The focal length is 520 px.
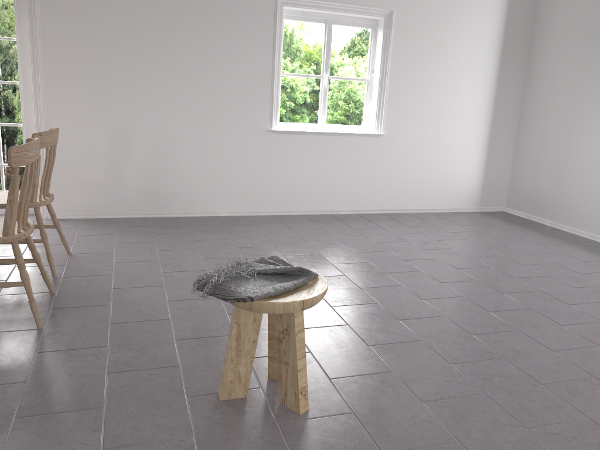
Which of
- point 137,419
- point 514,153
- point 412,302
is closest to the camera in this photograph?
point 137,419

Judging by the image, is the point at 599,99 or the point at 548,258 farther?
the point at 599,99

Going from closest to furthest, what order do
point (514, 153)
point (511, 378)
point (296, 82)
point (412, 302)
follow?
point (511, 378)
point (412, 302)
point (296, 82)
point (514, 153)

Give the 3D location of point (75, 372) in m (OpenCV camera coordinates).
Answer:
(-0.94, 0.62, 2.18)

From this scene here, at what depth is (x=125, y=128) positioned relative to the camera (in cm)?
467

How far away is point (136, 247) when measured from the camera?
3958mm

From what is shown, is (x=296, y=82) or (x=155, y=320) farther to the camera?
(x=296, y=82)

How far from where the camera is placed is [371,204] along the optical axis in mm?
5634

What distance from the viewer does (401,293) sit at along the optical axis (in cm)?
331

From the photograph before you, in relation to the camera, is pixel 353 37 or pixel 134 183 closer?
pixel 134 183

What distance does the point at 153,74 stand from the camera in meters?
4.64

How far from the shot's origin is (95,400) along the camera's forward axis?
2000 millimetres

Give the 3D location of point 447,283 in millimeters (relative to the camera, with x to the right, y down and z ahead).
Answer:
(1005, 402, 3543)

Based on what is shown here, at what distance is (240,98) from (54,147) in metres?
2.01

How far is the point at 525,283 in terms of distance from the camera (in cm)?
365

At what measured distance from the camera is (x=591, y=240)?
16.4 feet

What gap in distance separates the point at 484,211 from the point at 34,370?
204 inches

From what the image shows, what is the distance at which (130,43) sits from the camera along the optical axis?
14.8 feet

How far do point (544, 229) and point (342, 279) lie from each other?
115 inches

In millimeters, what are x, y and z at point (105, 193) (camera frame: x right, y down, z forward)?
(-1783, -292, 4754)

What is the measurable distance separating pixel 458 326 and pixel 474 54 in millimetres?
3750

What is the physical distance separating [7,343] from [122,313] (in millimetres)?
563

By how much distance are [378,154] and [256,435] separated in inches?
161
